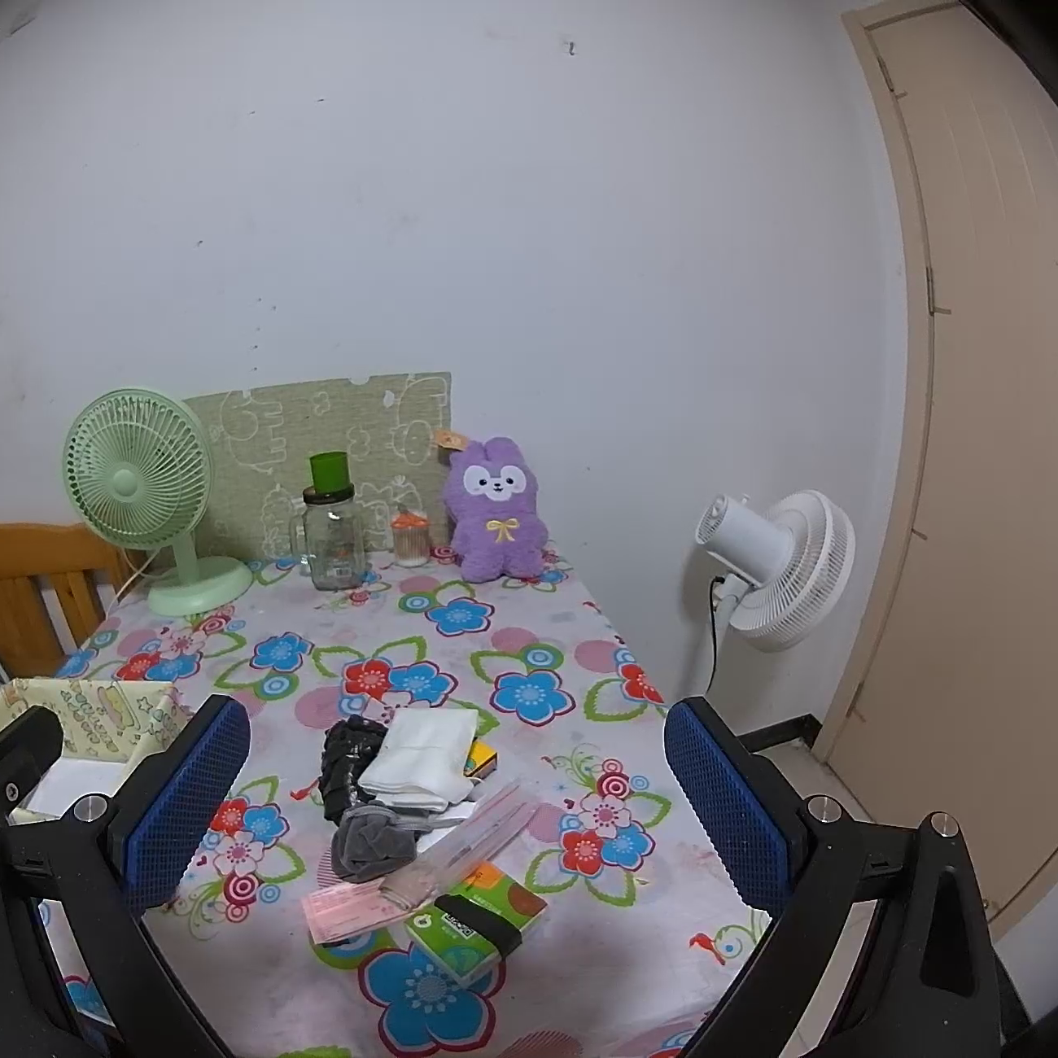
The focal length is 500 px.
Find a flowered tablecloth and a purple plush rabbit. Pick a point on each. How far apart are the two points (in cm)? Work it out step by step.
Flowered tablecloth: at (526, 652), depth: about 53.7 cm
Purple plush rabbit: at (499, 513), depth: about 69.6 cm
Difference across the image: about 16.5 cm
Depth difference = 69.6 - 53.7 = 15.9 cm
Total distance = sqrt(difference across the image^2 + depth difference^2) = sqrt(16.5^2 + 15.9^2) = 22.9 cm
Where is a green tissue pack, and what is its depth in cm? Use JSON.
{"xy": [477, 916], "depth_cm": 23.7}
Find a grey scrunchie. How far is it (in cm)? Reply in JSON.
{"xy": [371, 847], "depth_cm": 27.6}
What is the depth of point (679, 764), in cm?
10.0
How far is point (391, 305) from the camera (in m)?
0.681
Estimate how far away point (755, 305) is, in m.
0.710
